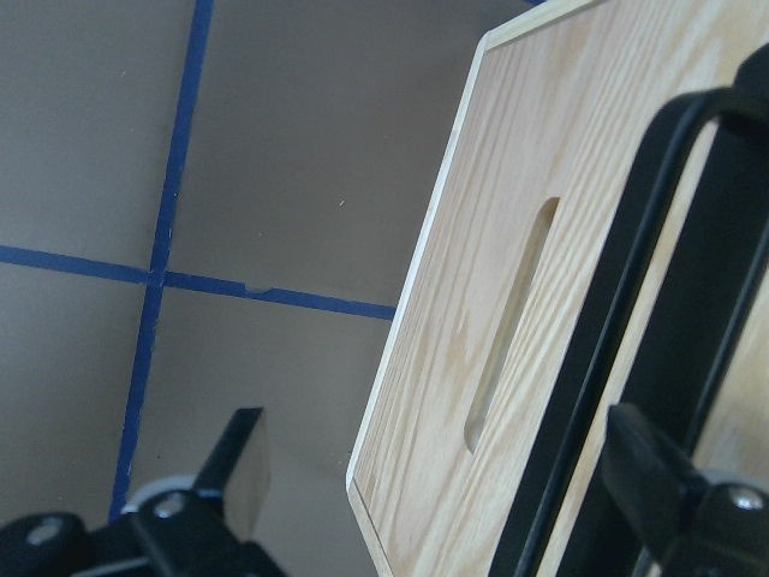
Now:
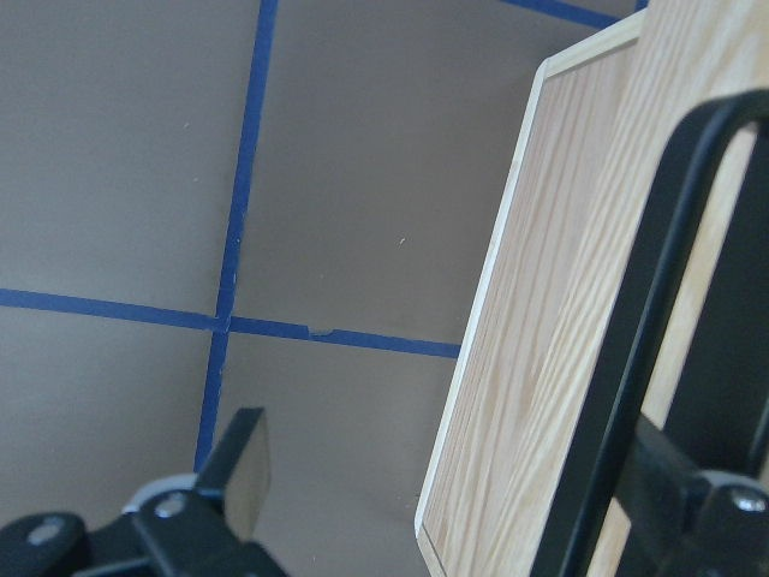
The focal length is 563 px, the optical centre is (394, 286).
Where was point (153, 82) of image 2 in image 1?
[87, 25]
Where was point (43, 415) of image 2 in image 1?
out of view
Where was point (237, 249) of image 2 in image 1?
[173, 203]
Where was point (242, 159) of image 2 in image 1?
[180, 111]
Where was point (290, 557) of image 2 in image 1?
hidden
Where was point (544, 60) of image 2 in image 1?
[486, 33]
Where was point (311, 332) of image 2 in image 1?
[248, 290]
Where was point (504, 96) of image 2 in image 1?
[445, 65]
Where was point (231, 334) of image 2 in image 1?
[165, 289]
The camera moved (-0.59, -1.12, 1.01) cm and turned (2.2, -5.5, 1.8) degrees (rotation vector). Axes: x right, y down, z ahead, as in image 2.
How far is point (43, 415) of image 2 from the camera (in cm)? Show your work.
Match in image 1: out of view, so can't triangulate
Estimated depth ~ 34.6 cm
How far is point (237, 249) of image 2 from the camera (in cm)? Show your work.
Match in image 1: (173, 203)
Lens distortion: small
With the camera's turn undone = (173, 203) rotated by (-2.2, 5.5, -1.8) degrees = (232, 233)
Parallax in y = 233 - 249 = -16 px
Pixels from centre = 233 - 286 = -53 px
Depth = (focal length * move down - pixels from centre * move ahead) / parallax = (563 * (-1.12) - (-53) * 1.01) / (-16) = (-630.56 - (-53.53)) / (-16) = -577.03 / (-16) = 36.1 cm
